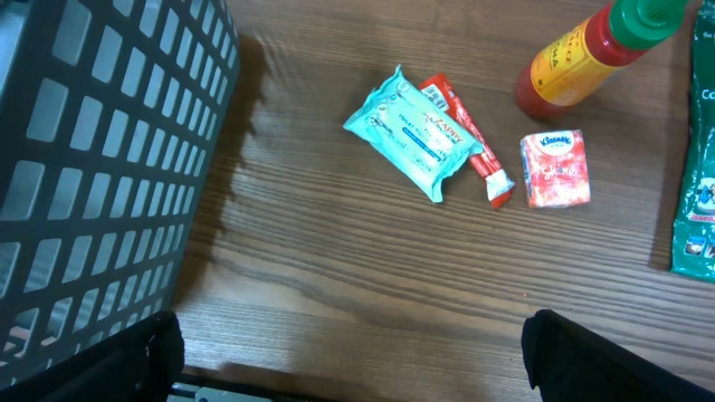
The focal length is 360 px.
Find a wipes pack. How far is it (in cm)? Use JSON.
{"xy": [398, 122], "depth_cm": 35.9}
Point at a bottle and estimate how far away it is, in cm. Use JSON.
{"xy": [566, 72], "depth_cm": 29.6}
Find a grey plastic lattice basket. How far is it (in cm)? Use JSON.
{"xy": [120, 66], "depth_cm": 19.0}
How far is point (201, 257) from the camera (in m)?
0.385
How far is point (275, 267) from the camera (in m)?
0.384
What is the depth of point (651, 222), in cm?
37.9
